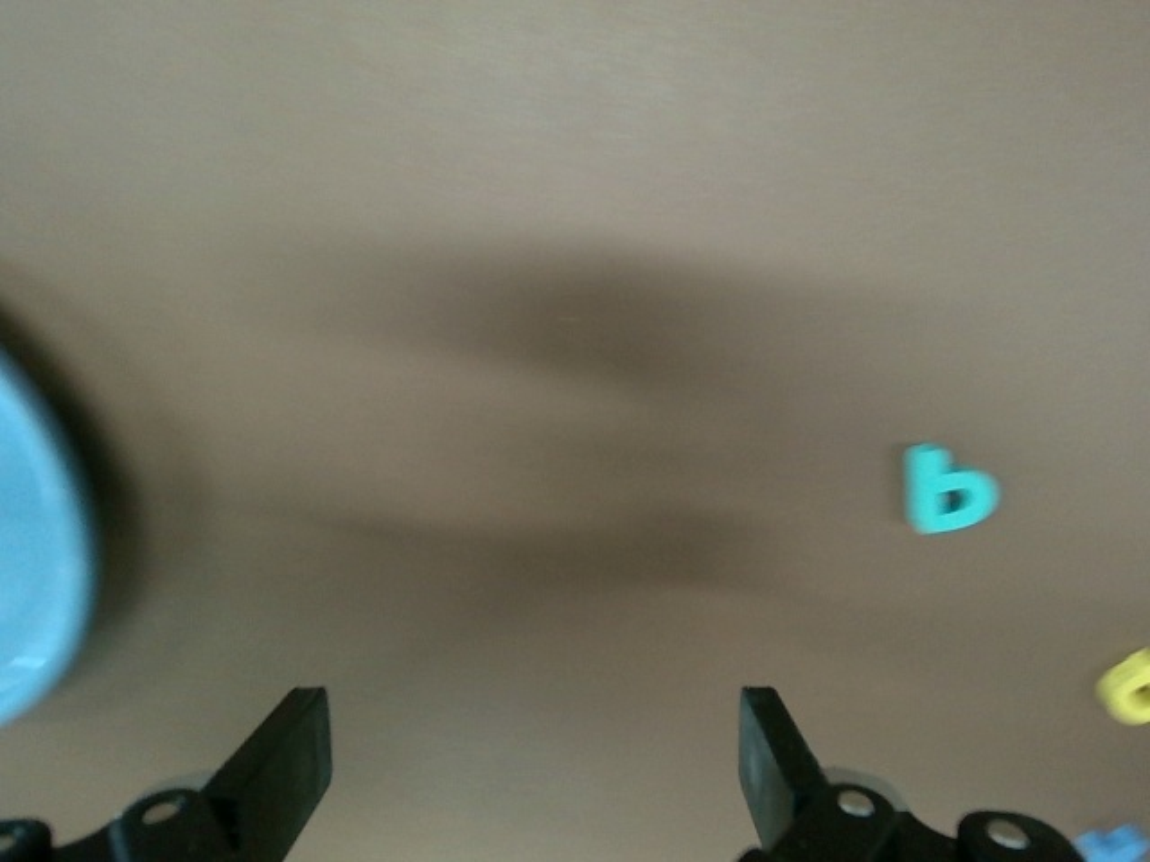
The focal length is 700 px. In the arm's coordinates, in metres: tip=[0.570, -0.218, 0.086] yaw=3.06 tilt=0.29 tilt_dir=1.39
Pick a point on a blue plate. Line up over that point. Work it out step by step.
Blue plate: pixel (45, 512)
Spot straight below the gripper: (558, 515)
Gap right in the image ≈ -0.182 m
Gap up in the image ≈ 0.007 m
Image right, in the arm's axes = (cos(yaw), sin(yaw)) = (cos(3.06), sin(3.06)) = (-0.997, 0.082)
Image up, in the arm's axes = (-sin(yaw), cos(yaw)) = (-0.082, -0.997)
Move = gap right · image right + gap up · image up = -0.182 · (-0.997, 0.082) + 0.007 · (-0.082, -0.997) = (0.181, -0.022) m
Target = tip + move = (0.570, -0.218) + (0.181, -0.022) = (0.751, -0.240) m
Distance to move = √(0.181² + (-0.022)²) = 0.182 m
Lined up already (within 0.02 m)? 0.182 ≥ 0.02, so no
